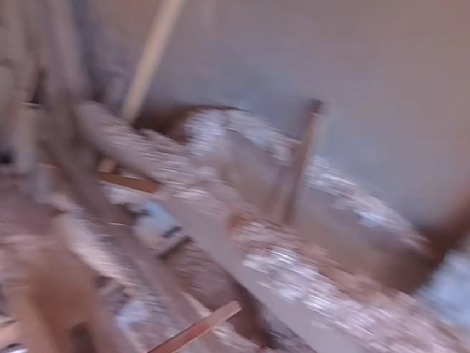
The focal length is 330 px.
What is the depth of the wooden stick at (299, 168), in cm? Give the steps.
Endpoints: (317, 99), (282, 221)
Physical size ≈ 31.4 cm
Size in the image = √((317 − 282)² + (221 − 99)²) = 127 px
Depth = focal length × physical size ÷ size in the image = 330 × 31.4 ÷ 127 = 81.6 cm
